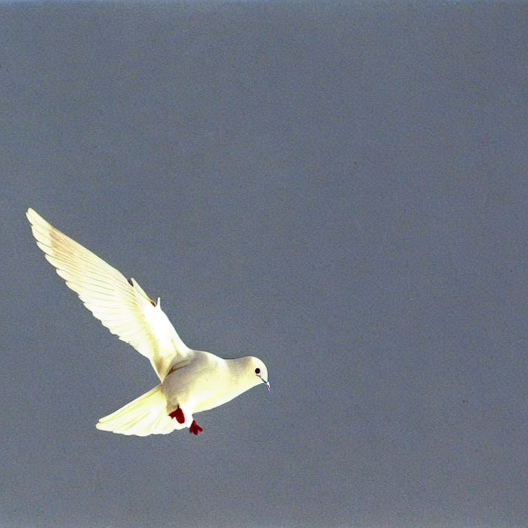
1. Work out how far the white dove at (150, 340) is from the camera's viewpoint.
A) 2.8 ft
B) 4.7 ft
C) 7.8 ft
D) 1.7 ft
B)
